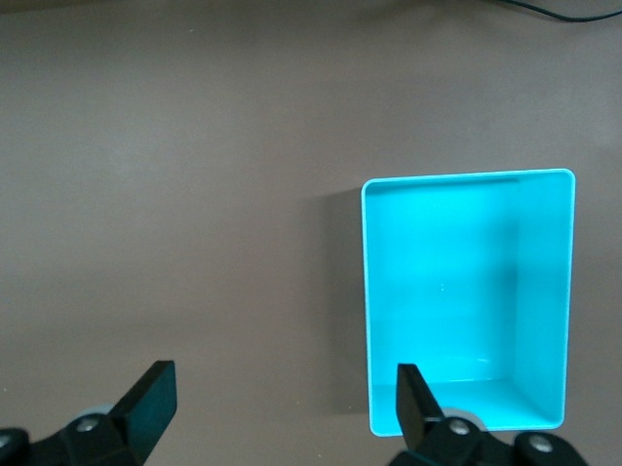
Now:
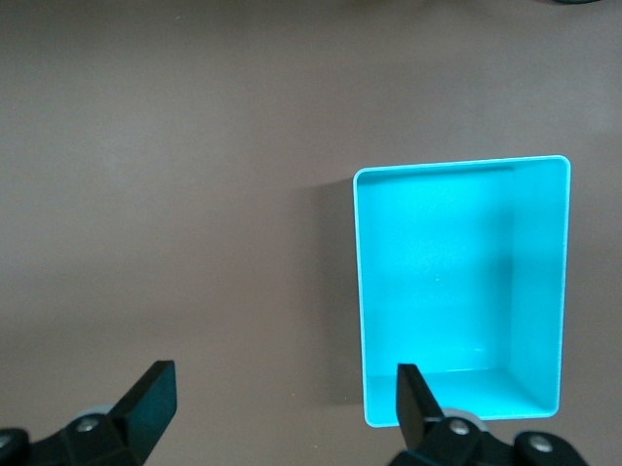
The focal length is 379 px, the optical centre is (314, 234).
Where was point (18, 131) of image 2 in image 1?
[33, 138]
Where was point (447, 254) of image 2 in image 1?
[453, 265]
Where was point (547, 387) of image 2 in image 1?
[552, 398]
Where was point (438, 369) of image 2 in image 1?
[442, 380]
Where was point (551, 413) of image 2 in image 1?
[556, 425]
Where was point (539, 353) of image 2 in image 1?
[544, 364]
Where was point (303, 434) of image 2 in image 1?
[307, 442]
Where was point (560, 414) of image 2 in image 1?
[564, 427]
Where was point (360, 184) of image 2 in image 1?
[368, 194]
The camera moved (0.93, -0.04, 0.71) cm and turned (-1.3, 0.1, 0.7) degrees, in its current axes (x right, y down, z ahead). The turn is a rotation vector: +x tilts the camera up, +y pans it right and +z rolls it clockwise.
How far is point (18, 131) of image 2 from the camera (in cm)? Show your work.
In image 1: (33, 138)
Lens distortion: small
With the camera's turn undone = (33, 138) rotated by (1.3, -0.1, -0.7) degrees = (29, 132)
Shift in x = 29 - 18 = 11 px
Pixels from centre = 29 - 314 = -285 px
Depth = (focal length * move right - pixels from centre * move ahead) / shift = (379 * 0.93 - (-285) * 0.71) / 11 = (352.47 - (-202.35)) / 11 = 554.82 / 11 = 50.4 cm
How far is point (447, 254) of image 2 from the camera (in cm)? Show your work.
In image 1: (453, 265)
Lens distortion: small
With the camera's turn undone = (453, 265) rotated by (1.3, -0.1, -0.7) degrees = (452, 255)
Shift in x = 452 - 447 = 5 px, too small to triangulate
Depth ≈ 53.0 cm
